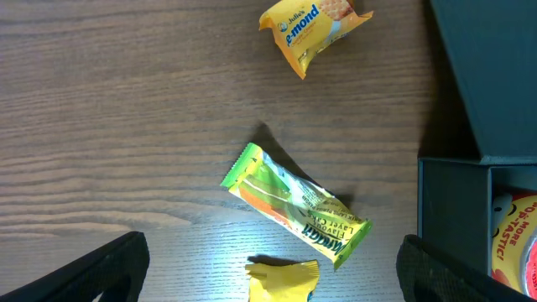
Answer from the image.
Input: Please say distance from gripper finger tip until the yellow packet at column 280, row 283.
Output: ~153 mm
Input: how much further does the gripper need to advance to be level with the green packet at column 289, row 200
Output: ~112 mm
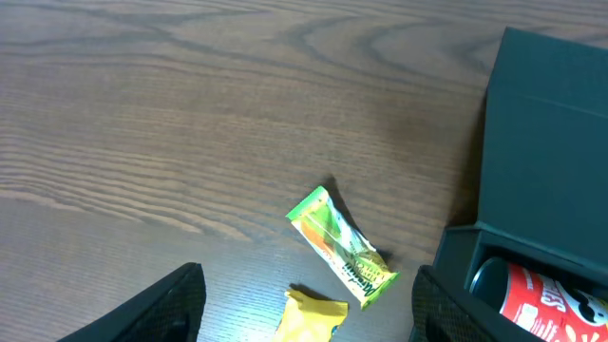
Input: Please say distance from gripper finger tip until the lid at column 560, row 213.
Output: ~253 mm
Input: how much further does the gripper need to advance to be level with the yellow packet at column 313, row 316
Output: ~132 mm
